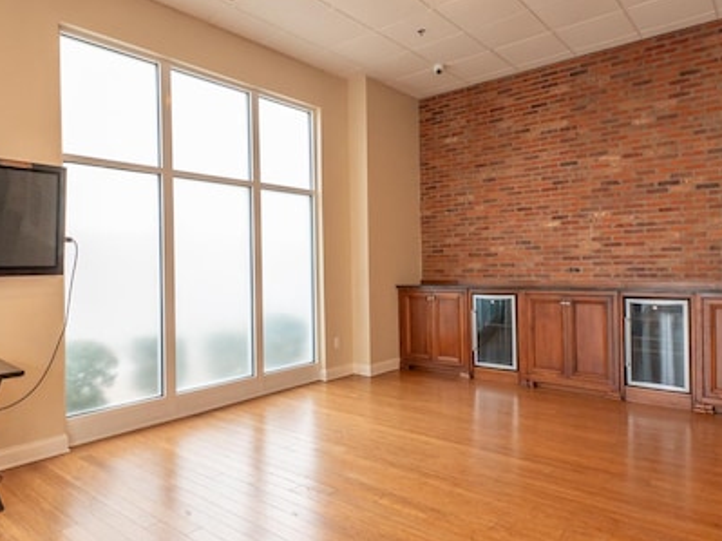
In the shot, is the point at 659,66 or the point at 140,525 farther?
the point at 659,66

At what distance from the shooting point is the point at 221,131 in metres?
4.93

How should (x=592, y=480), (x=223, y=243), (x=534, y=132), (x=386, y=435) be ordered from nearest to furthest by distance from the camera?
(x=592, y=480), (x=386, y=435), (x=223, y=243), (x=534, y=132)

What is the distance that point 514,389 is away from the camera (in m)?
5.54

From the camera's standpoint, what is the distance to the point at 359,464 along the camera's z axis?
3.46 m

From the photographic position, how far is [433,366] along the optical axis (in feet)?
21.0

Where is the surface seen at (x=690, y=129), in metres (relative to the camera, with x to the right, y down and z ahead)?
(3.14, -1.36, 5.26)

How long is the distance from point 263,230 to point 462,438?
278 centimetres

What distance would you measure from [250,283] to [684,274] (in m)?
4.22

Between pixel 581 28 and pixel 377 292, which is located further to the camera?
pixel 377 292

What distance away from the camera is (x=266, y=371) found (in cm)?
532

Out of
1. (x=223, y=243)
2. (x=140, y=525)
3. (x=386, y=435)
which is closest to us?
(x=140, y=525)

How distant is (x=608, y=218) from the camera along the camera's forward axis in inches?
224

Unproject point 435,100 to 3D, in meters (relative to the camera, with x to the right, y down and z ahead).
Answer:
(0.95, -2.23, 6.93)

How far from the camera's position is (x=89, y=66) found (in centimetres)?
390

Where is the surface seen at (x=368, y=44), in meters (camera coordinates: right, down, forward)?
(0.06, -2.29, 5.28)

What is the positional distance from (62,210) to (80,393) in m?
1.37

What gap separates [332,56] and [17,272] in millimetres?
3791

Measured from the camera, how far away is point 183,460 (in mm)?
3493

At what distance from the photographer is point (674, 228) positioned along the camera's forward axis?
5.34 meters

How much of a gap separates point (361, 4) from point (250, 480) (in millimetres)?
3860

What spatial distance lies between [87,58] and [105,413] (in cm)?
275

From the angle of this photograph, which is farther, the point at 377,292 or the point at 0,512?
the point at 377,292
